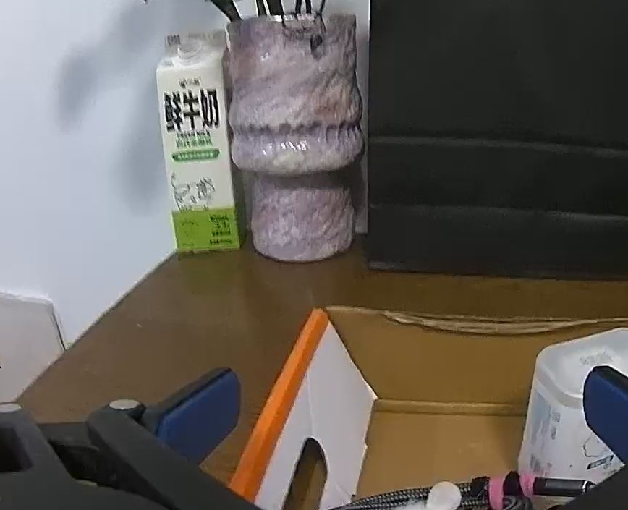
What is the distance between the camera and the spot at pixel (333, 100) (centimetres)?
Estimated at 49.0 centimetres.
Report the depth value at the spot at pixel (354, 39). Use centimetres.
It's roughly 49.8 centimetres from the lens.
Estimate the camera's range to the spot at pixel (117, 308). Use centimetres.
48.9 centimetres, roughly.
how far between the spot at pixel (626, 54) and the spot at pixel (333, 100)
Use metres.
~0.271 metres
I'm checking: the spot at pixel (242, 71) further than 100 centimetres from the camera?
No.
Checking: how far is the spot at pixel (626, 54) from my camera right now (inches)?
Around 15.1 inches.
